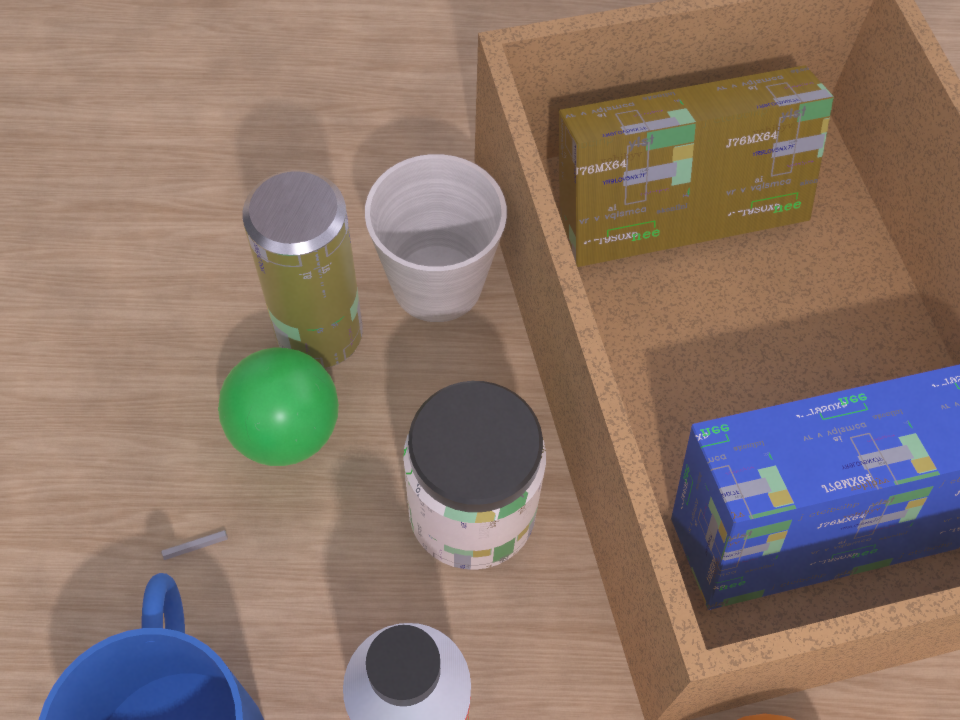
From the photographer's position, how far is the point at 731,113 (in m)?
0.659

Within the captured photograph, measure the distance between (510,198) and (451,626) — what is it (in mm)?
246

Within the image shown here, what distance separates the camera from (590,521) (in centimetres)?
63.0

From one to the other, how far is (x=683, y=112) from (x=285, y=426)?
11.47 inches

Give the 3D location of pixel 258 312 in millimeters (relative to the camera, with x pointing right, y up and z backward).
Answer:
(-138, 30, -706)

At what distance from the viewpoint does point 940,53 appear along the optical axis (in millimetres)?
658

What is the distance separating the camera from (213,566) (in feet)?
2.068

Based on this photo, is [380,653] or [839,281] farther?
[839,281]

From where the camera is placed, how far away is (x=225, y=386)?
623 mm

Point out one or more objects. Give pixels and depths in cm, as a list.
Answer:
- can [305, 264]: 58.2 cm
- cup [436, 232]: 71.7 cm

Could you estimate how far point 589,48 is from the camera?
0.676 metres

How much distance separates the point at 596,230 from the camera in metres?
0.693

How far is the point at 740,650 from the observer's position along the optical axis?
49.5 centimetres

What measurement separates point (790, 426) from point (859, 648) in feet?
0.365

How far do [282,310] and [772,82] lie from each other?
0.320m

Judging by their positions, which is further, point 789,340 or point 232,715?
point 789,340

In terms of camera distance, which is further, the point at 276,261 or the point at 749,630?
the point at 749,630

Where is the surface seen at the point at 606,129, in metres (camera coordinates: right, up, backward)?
(0.073, 0.133, -0.654)
